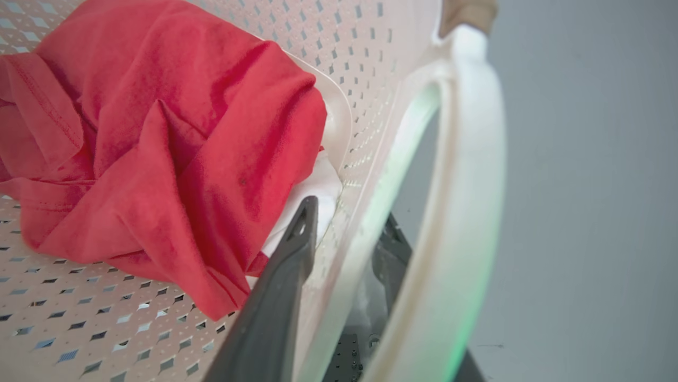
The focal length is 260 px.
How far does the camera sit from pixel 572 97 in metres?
0.298

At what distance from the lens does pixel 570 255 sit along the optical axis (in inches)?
11.71

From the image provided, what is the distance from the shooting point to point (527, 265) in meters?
0.296

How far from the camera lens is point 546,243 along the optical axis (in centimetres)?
29.7

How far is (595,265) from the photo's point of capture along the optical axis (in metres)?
0.298

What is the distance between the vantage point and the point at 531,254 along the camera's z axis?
0.969 feet

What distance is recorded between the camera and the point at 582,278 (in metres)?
0.299

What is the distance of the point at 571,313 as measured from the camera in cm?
30.0
